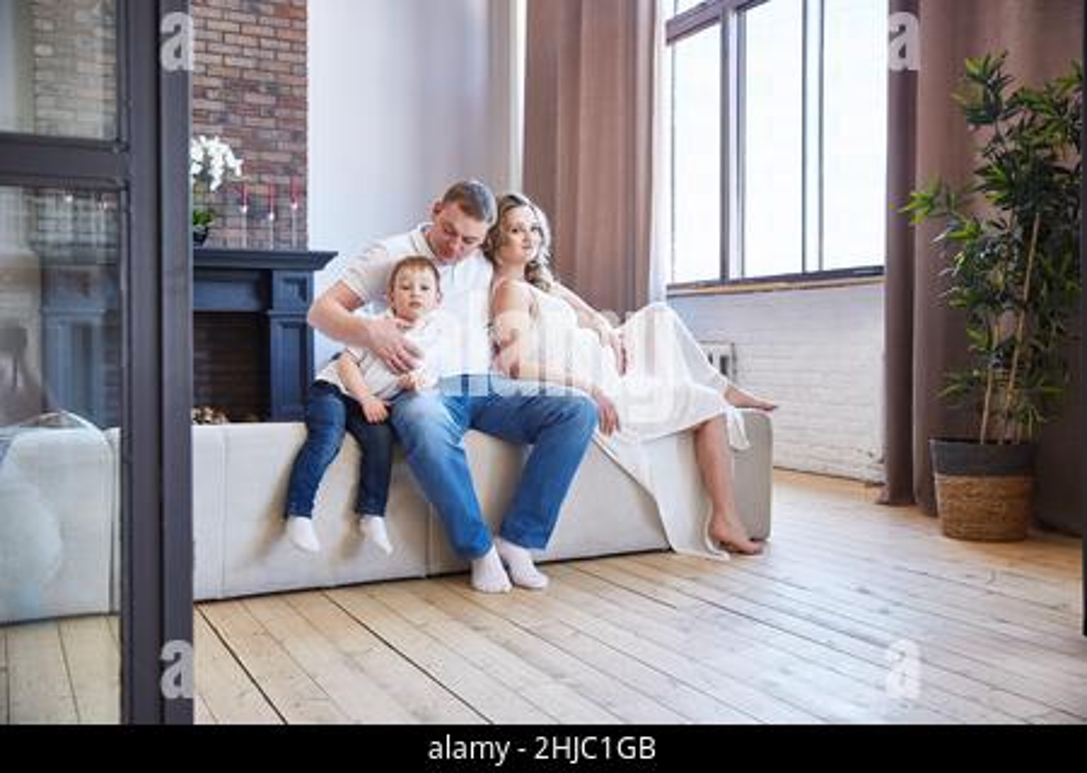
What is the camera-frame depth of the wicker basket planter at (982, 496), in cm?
285.0
